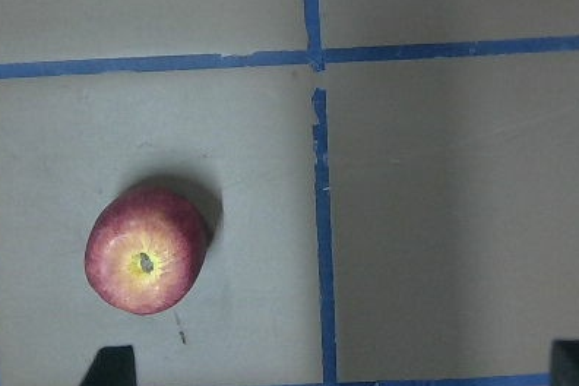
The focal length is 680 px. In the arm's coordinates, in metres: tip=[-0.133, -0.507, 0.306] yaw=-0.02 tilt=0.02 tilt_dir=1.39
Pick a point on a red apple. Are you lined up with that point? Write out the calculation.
Red apple: pixel (146, 243)
Where the gripper would land: (306, 158)
Error right in the image: about -0.098 m
Error up in the image: about -0.040 m
Image right, in the arm's axes = (cos(yaw), sin(yaw)) = (cos(-0.02), sin(-0.02)) = (1.000, -0.020)
Image up, in the arm's axes = (-sin(yaw), cos(yaw)) = (0.020, 1.000)
Move = error right * image right + error up * image up = -0.098 * (1.000, -0.020) + (-0.040) * (0.020, 1.000) = (-0.099, -0.038) m
New position = tip + move = (-0.133, -0.507) + (-0.099, -0.038) = (-0.232, -0.545) m
Length of the move = sqrt((-0.099)^2 + (-0.038)^2) = 0.106 m
Lined up (within 0.02 m)? 0.106 >= 0.02, so no
